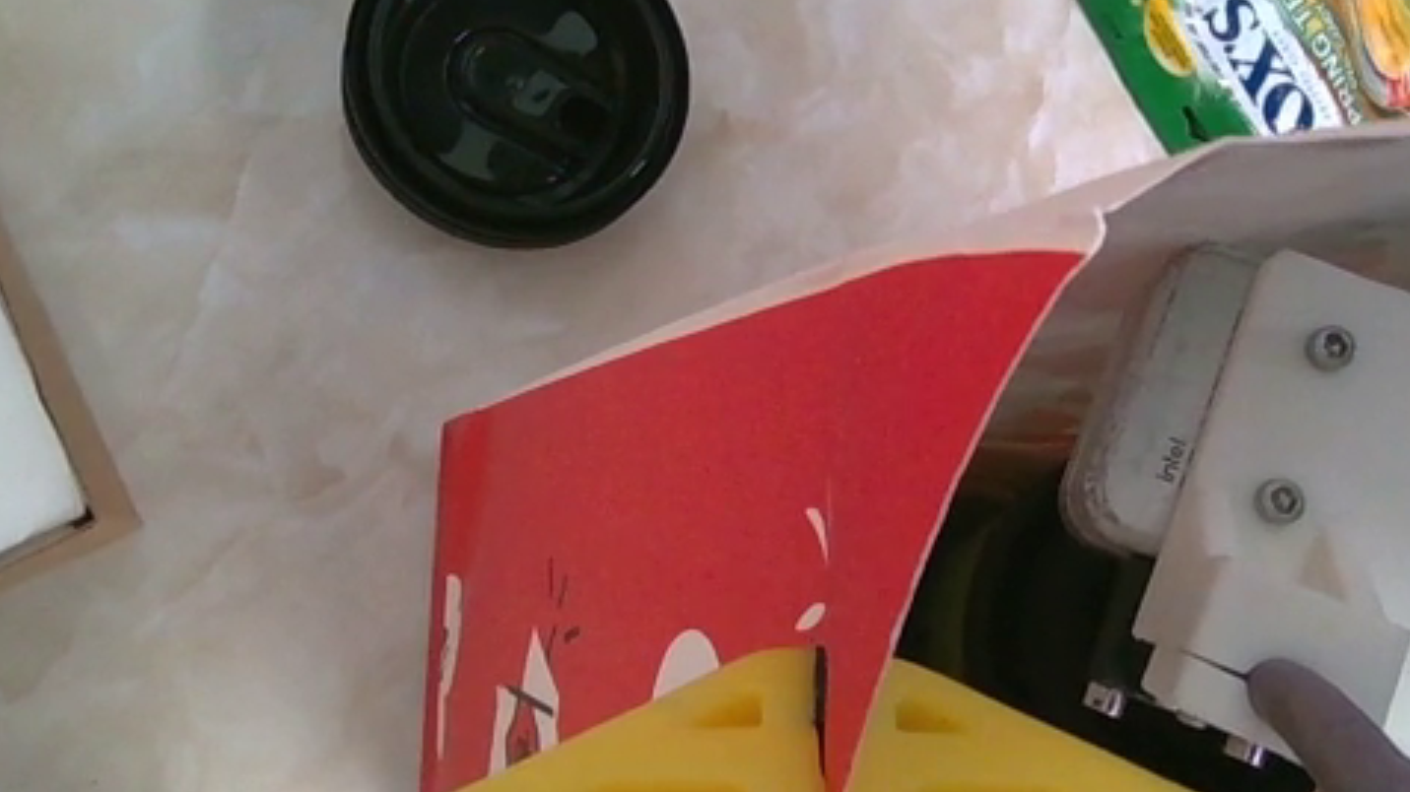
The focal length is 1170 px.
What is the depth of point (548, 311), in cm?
33.3
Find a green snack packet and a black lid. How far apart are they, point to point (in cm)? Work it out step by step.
Green snack packet: at (1305, 16), depth ≈ 42.5 cm
Black lid: at (518, 90), depth ≈ 31.9 cm
Offset in the image plane ≈ 26.5 cm
Depth offset = 42.5 - 31.9 = 10.6 cm
Straight-line distance = sqrt(offset in the image plane^2 + depth offset^2) = sqrt(26.5^2 + 10.6^2) = 28.5 cm
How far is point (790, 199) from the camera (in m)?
0.368
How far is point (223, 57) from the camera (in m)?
0.313
